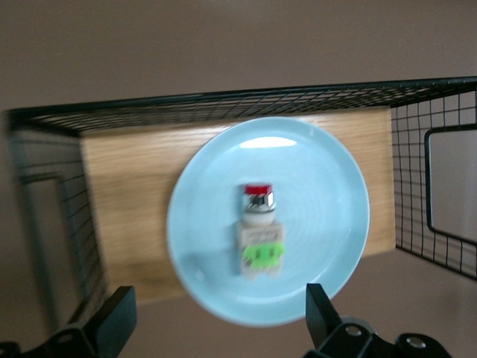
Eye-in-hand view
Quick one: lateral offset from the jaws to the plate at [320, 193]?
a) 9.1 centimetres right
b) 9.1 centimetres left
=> a) 9.1 centimetres right
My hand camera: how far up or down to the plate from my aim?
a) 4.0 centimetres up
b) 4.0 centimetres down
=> a) 4.0 centimetres up
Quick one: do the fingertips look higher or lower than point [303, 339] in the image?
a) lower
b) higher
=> b) higher
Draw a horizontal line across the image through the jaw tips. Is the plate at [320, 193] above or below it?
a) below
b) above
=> b) above
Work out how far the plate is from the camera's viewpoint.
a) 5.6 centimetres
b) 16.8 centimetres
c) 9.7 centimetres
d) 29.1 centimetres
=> d) 29.1 centimetres
